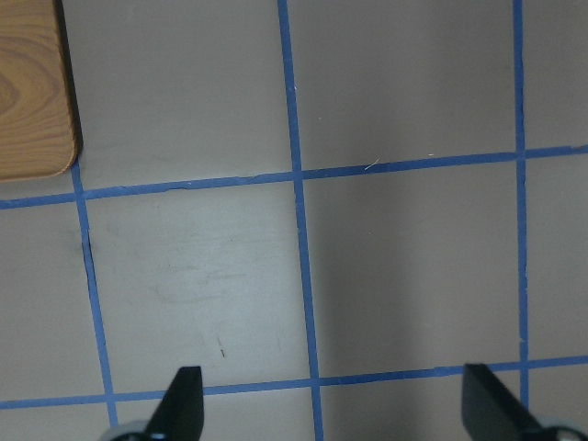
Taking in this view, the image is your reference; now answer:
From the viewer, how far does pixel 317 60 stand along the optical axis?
447 mm

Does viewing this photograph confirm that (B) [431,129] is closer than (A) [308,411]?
Yes

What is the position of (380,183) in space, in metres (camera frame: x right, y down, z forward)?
(0.090, -0.040, 0.462)

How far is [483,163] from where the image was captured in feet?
1.504

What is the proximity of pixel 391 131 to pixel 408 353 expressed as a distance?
250 millimetres

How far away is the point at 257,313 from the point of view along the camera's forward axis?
1.585ft

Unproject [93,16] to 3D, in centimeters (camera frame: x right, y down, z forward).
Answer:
(-21.5, -21.4, 44.4)

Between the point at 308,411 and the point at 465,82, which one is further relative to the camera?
the point at 308,411

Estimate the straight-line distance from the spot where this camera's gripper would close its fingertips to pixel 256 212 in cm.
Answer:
32.0

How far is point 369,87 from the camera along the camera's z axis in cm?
45.0

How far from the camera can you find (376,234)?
47.0cm

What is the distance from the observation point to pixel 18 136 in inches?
18.05

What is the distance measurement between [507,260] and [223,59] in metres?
0.379

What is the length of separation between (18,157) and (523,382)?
0.620 meters

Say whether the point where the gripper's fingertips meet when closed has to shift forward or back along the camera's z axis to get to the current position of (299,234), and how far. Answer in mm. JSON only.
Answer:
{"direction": "forward", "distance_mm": 310}

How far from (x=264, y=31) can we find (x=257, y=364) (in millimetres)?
367

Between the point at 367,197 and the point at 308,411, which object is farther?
the point at 308,411

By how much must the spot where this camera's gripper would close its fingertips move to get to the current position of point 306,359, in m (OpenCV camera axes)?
(-0.002, 0.103, 0.329)

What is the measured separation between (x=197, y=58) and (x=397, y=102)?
21.7 cm

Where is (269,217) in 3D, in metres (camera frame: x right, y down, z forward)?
(-0.031, -0.003, 0.469)

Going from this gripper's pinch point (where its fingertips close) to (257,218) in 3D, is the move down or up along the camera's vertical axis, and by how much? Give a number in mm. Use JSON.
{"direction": "up", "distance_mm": 60}

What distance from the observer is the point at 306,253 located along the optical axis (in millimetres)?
473

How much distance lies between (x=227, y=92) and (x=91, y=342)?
32.4 cm

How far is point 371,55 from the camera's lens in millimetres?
446

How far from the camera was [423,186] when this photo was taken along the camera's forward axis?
462mm
